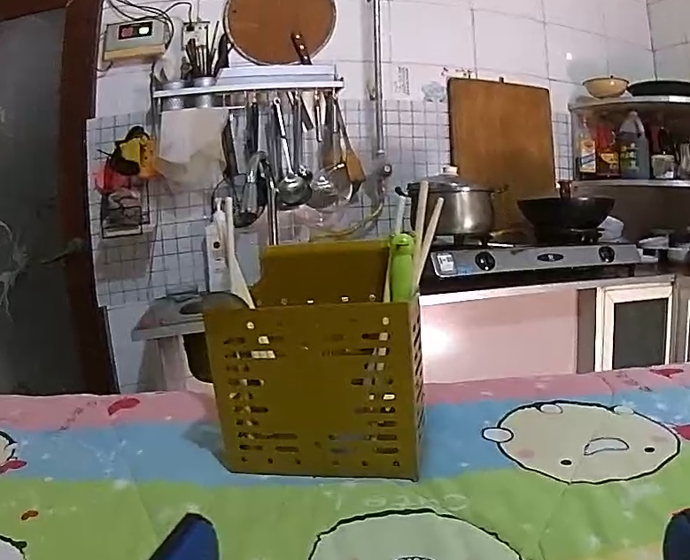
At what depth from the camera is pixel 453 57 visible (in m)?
1.859

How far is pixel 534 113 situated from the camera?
1.932m

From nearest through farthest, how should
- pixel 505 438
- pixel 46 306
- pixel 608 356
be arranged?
pixel 505 438 → pixel 608 356 → pixel 46 306

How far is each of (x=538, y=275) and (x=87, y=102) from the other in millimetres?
1486

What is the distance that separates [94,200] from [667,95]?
6.541 feet

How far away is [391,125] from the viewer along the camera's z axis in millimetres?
1806

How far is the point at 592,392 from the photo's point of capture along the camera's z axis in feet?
1.531

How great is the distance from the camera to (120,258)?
163.9cm

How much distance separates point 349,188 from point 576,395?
134.5 centimetres

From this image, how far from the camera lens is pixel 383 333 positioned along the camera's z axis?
0.365 metres

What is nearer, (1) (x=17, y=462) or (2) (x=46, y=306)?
(1) (x=17, y=462)

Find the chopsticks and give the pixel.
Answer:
(430, 226)

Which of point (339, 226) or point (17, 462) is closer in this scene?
point (17, 462)

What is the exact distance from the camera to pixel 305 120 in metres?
1.705

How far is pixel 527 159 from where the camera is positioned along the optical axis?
193.2cm

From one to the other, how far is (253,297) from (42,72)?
63.13 inches

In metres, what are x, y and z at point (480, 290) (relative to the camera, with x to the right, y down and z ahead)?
(0.326, 0.023, 1.291)

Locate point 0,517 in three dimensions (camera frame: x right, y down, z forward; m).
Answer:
(-0.271, 0.164, 0.325)
